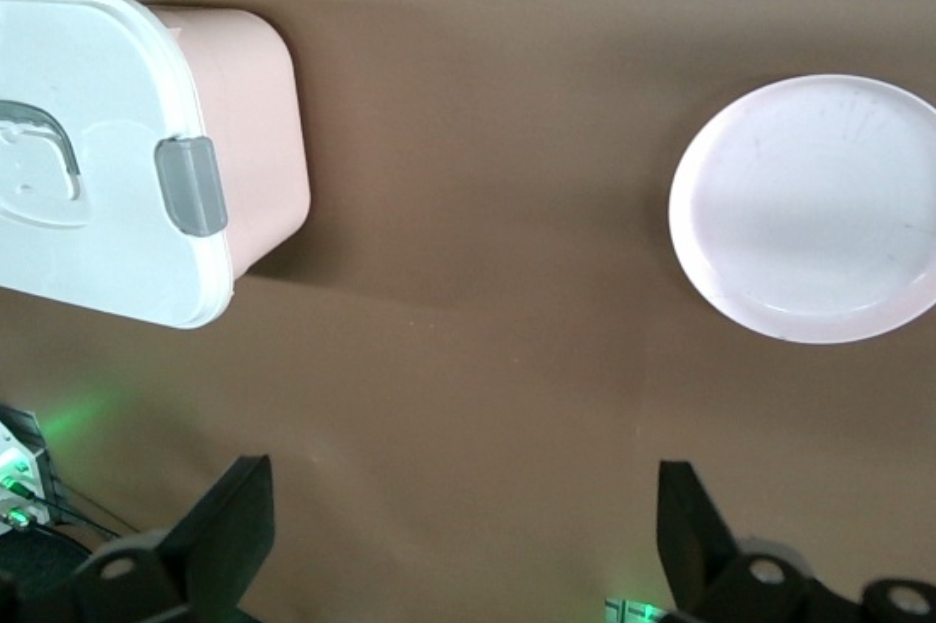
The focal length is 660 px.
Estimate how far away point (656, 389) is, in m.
0.54
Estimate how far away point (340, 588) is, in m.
0.81
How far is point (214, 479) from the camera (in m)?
0.82
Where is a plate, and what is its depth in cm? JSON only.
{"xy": [826, 199], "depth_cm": 42.8}
